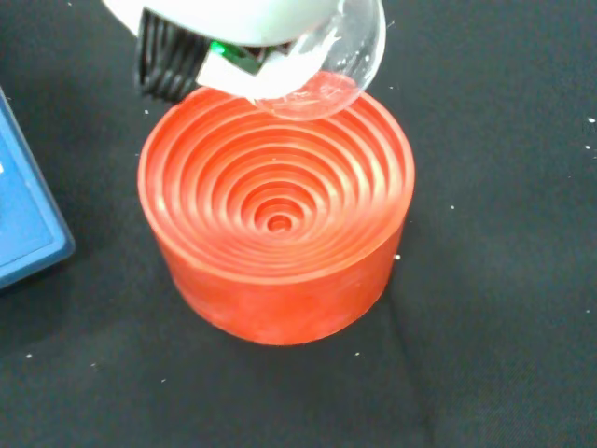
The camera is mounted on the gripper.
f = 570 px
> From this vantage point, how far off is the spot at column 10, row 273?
200 mm
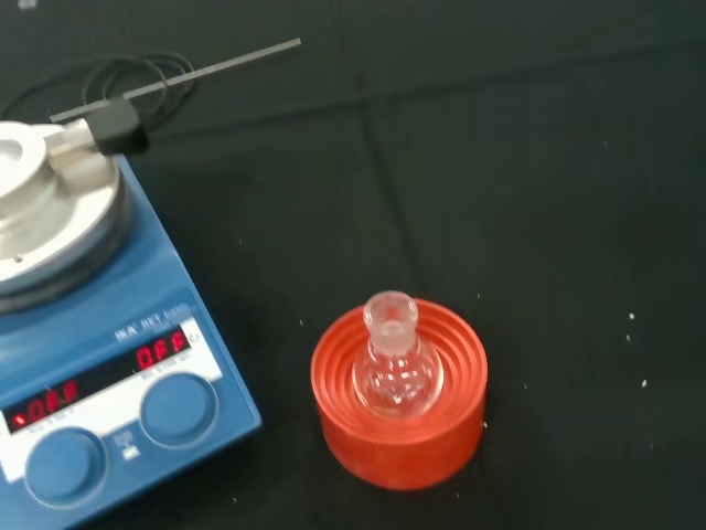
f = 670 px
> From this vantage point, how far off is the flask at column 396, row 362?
344 mm
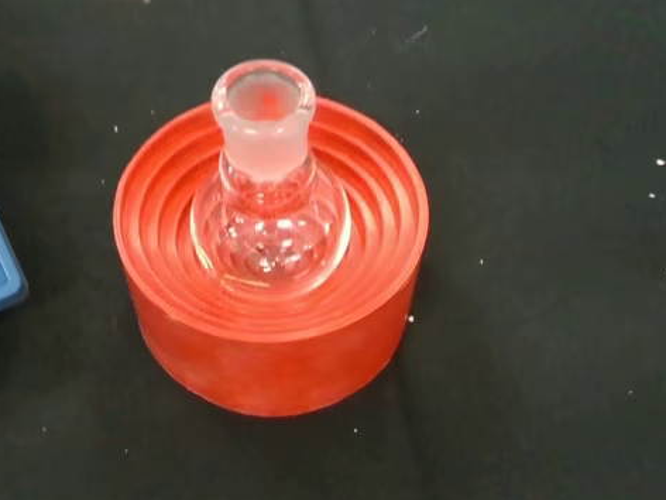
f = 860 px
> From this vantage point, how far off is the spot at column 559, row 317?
298 mm
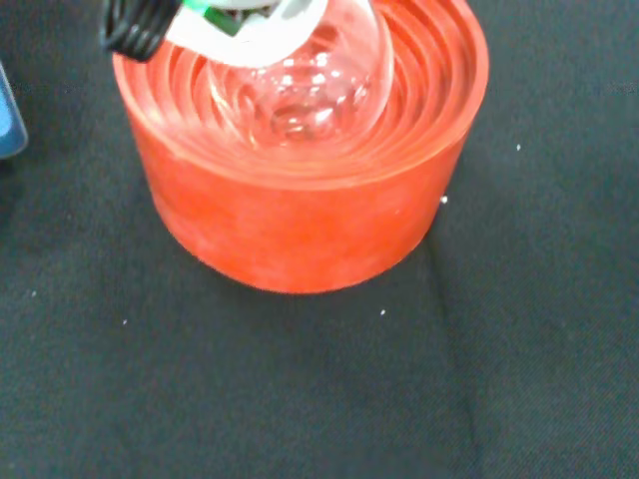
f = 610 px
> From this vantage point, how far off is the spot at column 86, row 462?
147 mm
